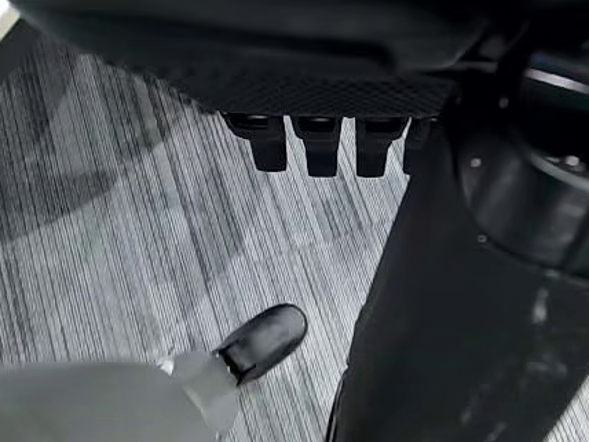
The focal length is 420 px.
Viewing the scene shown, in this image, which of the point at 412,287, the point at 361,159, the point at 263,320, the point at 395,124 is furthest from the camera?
the point at 263,320

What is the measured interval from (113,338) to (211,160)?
27.8 cm

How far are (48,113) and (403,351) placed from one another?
0.742 meters

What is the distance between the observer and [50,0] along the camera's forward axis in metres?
0.061

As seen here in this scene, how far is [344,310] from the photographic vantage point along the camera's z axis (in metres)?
0.596

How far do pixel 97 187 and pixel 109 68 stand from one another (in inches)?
7.50

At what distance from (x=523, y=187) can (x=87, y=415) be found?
0.502ft

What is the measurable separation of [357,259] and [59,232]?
0.418 metres

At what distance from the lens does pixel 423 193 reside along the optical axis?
0.059m

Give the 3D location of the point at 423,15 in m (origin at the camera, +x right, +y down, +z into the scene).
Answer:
(0.015, -0.025, 0.049)

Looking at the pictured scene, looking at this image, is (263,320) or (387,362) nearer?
(387,362)

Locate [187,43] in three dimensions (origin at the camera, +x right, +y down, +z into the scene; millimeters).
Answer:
(-15, -25, 63)

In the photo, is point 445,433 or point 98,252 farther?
point 98,252

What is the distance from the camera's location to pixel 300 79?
0.070 m

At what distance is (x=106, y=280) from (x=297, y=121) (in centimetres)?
56.8

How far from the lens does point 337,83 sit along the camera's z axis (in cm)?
7.0

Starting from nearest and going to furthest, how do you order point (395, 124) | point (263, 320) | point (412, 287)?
point (412, 287) < point (395, 124) < point (263, 320)

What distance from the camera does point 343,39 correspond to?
0.055 metres

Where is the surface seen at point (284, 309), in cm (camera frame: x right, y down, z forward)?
(-1.4, 12.3, 59.2)

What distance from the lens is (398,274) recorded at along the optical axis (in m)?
0.063

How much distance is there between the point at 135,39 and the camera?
67 mm

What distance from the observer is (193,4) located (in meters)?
0.055

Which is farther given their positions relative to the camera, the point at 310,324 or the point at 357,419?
the point at 310,324
